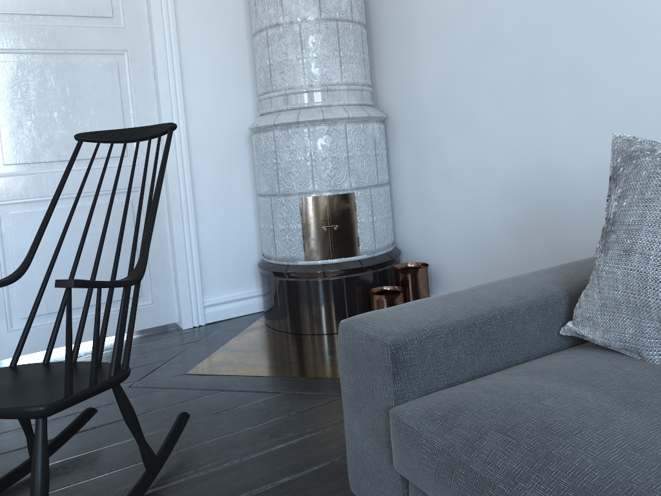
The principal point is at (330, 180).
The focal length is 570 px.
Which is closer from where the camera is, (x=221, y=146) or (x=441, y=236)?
(x=441, y=236)

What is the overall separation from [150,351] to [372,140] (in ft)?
4.82

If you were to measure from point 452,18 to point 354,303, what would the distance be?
54.8 inches

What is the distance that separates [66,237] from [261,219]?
97cm

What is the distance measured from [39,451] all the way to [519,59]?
6.52ft

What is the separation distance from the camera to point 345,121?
8.95 ft

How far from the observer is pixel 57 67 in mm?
2810

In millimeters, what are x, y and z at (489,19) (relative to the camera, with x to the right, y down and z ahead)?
(654, -662, 2337)

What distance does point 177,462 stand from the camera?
166 centimetres

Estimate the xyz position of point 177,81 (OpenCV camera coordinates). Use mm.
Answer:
(-812, -525, 3012)

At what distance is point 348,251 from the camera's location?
2.74 meters

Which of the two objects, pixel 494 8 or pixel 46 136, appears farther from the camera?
pixel 46 136

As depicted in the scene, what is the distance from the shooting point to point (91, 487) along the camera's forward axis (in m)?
1.56

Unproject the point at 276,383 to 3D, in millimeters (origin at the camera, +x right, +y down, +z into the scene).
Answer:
(-207, 779, 2180)

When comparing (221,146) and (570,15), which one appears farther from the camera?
(221,146)

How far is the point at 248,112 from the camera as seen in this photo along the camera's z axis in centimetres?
323

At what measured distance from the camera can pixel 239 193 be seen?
3201 mm

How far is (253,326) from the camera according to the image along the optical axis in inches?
116

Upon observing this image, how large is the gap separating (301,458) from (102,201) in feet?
5.98

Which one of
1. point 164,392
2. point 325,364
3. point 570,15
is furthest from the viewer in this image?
point 325,364

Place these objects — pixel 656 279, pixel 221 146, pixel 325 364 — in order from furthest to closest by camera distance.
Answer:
1. pixel 221 146
2. pixel 325 364
3. pixel 656 279

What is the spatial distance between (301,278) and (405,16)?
138 centimetres

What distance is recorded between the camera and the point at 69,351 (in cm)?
122
